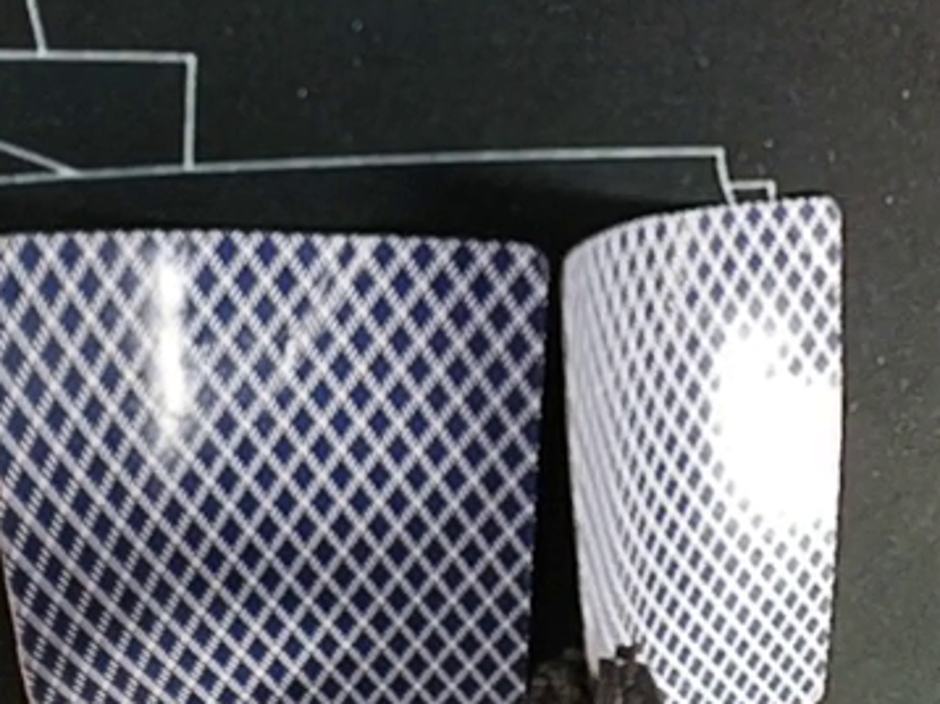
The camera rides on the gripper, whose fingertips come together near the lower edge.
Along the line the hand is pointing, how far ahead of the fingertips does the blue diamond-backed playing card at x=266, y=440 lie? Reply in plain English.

Around 0.7 centimetres to go.

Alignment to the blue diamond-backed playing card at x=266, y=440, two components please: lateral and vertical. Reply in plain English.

Approximately 3.5 centimetres to the left and 3.2 centimetres up.

